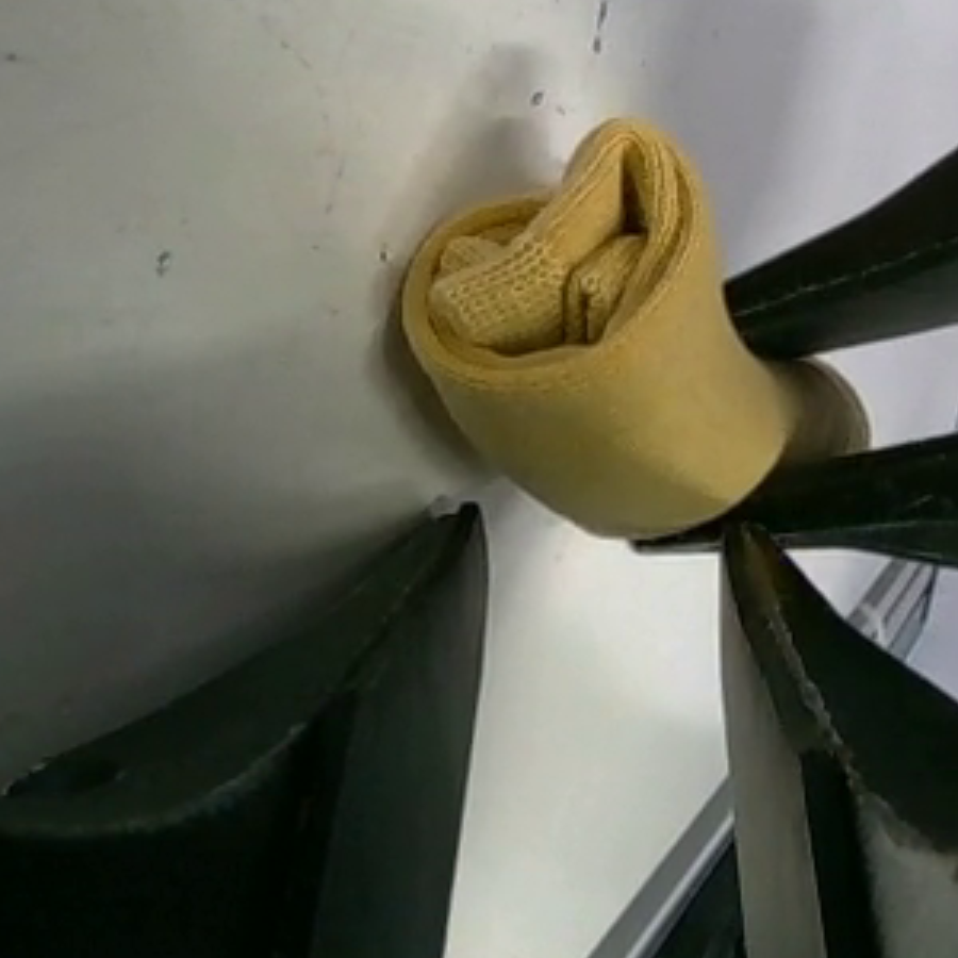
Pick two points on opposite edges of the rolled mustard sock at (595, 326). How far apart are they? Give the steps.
Real size ≈ 4.2 cm
Opposite edges: (505, 201), (727, 510)
Size in the image = √((727 − 505)² + (510 − 201)²) = 380 px
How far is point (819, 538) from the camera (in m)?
0.149
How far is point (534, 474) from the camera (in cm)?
13.0
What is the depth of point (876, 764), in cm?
7.7
